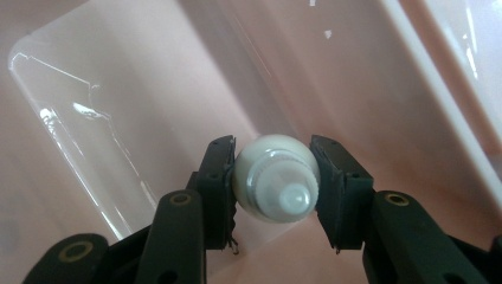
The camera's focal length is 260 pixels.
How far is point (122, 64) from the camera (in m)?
0.173
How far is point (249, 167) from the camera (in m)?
0.084
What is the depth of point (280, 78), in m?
0.177
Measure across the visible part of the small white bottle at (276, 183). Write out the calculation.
Physical size: about 3.0 cm
Edges: (276, 135), (276, 223)
Size in pixels = 223 - 135 = 88 px
